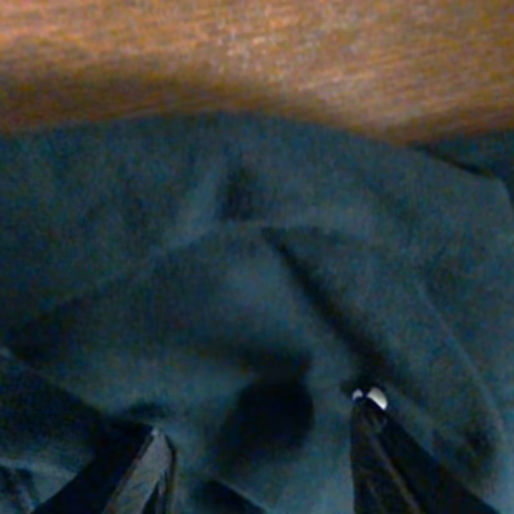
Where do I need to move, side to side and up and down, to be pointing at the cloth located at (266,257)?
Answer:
Shift 0.0 inches right and 1.2 inches up.
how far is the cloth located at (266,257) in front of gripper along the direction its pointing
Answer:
The cloth located at (266,257): 0.7 inches.
